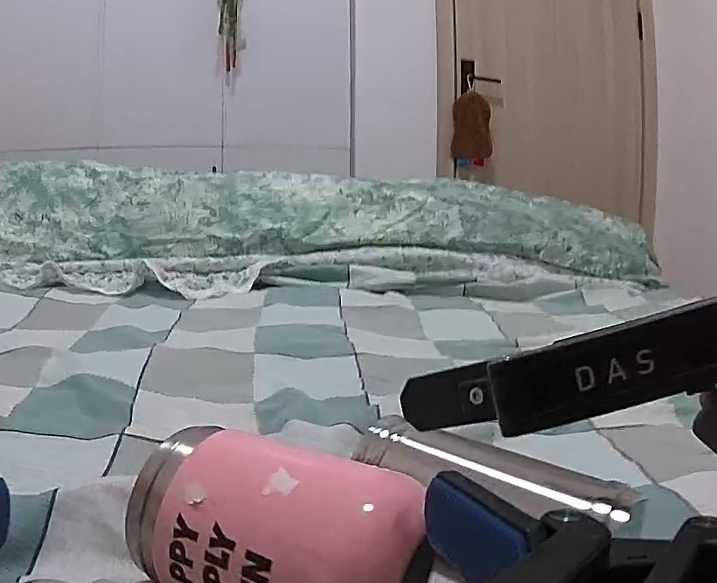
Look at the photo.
| depth of the surface at [506, 0] | 7.2 ft |
| sensor-to-rumpled green floral quilt at [205, 214] distance | 3.5 ft |
| range to the surface at [535, 87] | 7.5 ft |
| distance from camera to the surface at [182, 87] | 6.8 ft |
